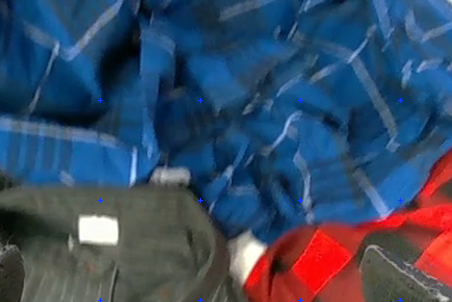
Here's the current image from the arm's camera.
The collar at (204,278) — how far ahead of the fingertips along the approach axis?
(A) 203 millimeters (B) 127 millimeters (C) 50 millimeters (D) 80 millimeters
B
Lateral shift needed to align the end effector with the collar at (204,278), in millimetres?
5 millimeters to the right.
